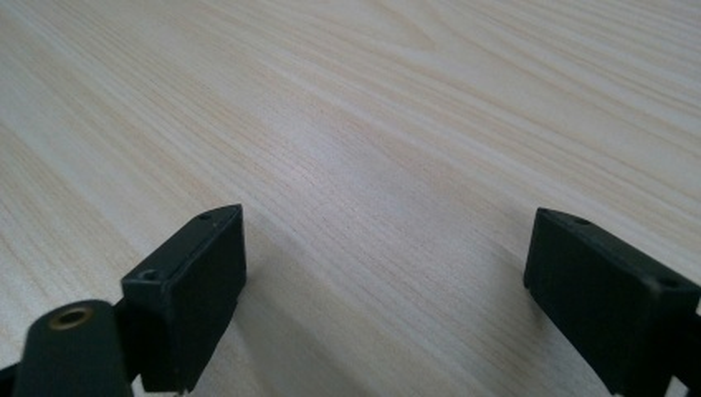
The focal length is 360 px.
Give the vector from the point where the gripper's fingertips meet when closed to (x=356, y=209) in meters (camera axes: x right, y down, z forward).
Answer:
(-0.007, -0.005, 0.003)

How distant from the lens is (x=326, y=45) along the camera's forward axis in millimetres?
151

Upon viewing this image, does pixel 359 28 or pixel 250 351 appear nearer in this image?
pixel 250 351

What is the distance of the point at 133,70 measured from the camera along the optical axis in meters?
0.14

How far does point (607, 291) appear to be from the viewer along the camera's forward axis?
62 mm

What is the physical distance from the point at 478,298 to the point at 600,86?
0.336 feet

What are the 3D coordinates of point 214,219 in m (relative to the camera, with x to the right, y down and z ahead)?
(-0.031, 0.004, 0.081)

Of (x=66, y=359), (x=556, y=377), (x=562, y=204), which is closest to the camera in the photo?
(x=66, y=359)

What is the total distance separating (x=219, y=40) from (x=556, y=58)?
0.464 feet

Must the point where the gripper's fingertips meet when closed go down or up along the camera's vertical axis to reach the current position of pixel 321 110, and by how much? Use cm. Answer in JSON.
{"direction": "up", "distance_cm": 4.2}

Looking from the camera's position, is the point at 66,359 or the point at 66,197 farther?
the point at 66,197

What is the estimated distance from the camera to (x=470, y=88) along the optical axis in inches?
5.47

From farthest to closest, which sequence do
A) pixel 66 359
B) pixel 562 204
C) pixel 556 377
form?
pixel 562 204
pixel 556 377
pixel 66 359

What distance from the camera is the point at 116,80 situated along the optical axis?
142 mm

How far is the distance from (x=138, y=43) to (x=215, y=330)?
13.6 centimetres

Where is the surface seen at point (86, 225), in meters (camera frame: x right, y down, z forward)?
(-0.083, 0.008, 0.113)

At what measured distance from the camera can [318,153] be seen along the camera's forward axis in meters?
0.12

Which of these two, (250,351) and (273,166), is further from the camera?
(273,166)

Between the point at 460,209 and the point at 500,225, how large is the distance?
1.3 cm

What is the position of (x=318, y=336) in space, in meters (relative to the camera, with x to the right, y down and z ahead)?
(-0.008, 0.037, 0.097)

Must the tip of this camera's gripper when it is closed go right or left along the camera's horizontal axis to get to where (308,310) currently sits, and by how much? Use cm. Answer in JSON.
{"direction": "left", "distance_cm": 2.0}

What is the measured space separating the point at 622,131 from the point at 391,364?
11.7cm

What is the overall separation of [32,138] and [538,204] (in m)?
0.18

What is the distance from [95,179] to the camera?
12.1 cm

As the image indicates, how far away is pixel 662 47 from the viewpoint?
5.89 inches

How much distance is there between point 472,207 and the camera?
11.5 centimetres

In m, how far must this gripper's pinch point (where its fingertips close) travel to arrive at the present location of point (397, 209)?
0.009
